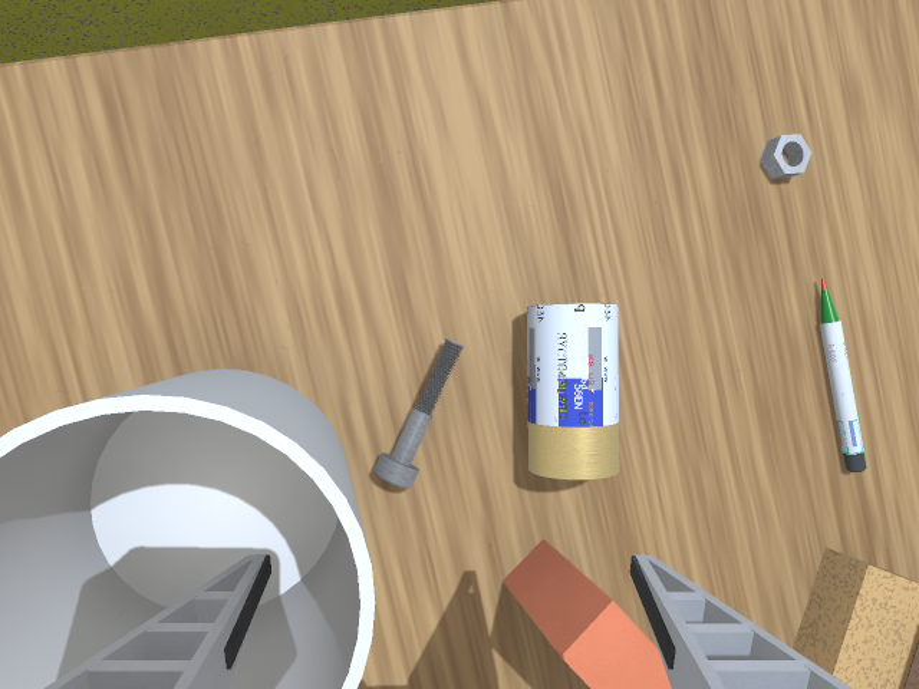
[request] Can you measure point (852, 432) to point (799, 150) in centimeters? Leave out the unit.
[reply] 12.3
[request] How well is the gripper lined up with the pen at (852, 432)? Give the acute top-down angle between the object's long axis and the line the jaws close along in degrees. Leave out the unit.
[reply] 77
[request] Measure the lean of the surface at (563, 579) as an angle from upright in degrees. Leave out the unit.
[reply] 0
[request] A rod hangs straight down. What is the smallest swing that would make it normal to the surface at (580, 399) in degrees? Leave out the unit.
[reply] 13
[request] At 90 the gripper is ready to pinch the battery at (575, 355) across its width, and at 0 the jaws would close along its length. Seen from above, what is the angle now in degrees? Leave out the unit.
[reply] 89
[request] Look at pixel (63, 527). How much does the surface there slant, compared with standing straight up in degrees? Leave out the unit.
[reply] 0
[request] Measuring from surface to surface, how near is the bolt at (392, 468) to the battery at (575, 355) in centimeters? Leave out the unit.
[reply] 2.3
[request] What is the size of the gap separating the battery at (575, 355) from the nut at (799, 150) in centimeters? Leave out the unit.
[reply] 9.9
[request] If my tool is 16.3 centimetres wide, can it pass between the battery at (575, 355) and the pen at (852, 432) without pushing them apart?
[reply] No.
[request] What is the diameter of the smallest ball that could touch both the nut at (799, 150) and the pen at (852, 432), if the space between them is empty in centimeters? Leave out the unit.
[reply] 4.5
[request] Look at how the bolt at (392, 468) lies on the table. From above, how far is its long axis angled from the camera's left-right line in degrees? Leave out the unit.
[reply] 65
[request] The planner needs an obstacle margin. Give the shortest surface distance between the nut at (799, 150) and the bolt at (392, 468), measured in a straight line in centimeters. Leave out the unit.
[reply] 15.3
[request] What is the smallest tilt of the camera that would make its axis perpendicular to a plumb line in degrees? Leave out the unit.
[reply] 77
